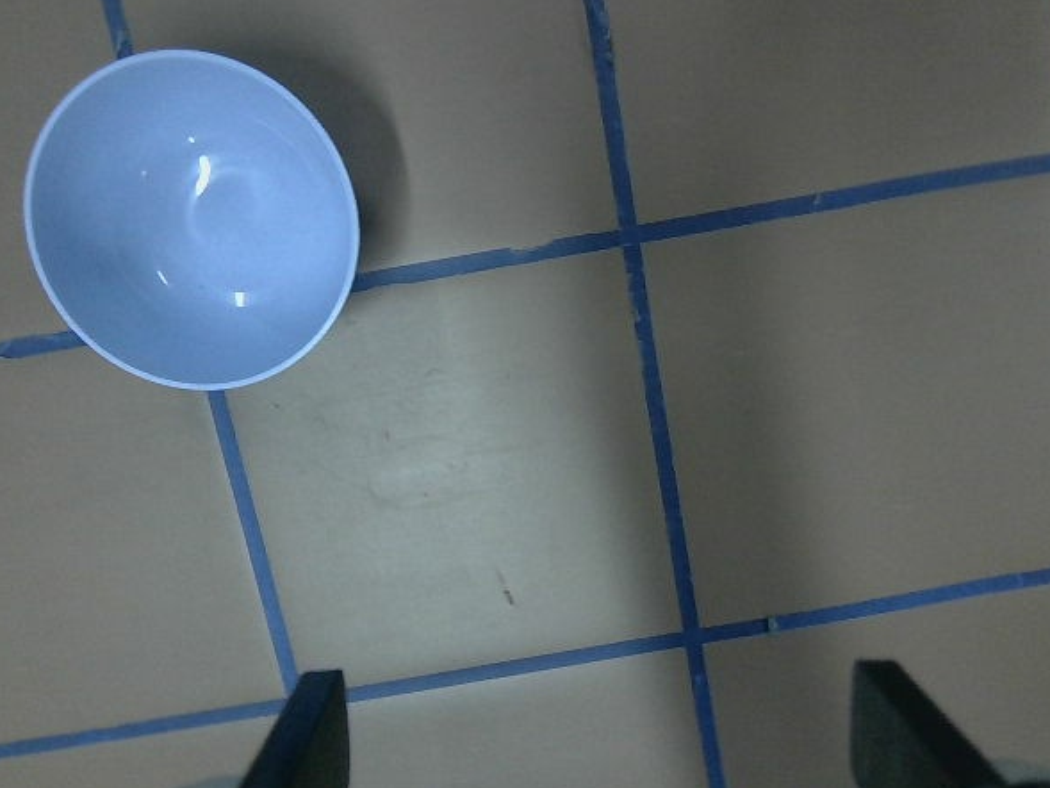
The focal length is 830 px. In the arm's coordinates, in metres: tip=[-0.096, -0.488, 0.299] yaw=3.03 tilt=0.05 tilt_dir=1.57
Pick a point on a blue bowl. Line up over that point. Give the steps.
Blue bowl: pixel (193, 211)
Spot straight below the gripper: (552, 404)
Error right in the image ≈ -0.183 m
Error up in the image ≈ 0.108 m
Image right, in the arm's axes = (cos(yaw), sin(yaw)) = (cos(3.03), sin(3.03)) = (-0.994, 0.111)
Image up, in the arm's axes = (-sin(yaw), cos(yaw)) = (-0.111, -0.994)
Move = error right * image right + error up * image up = -0.183 * (-0.994, 0.111) + 0.108 * (-0.111, -0.994) = (0.170, -0.128) m
New position = tip + move = (-0.096, -0.488) + (0.170, -0.128) = (0.074, -0.616) m
Length of the move = sqrt(0.170^2 + (-0.128)^2) = 0.213 m
Lined up already (within 0.02 m)? 0.213 >= 0.02, so no
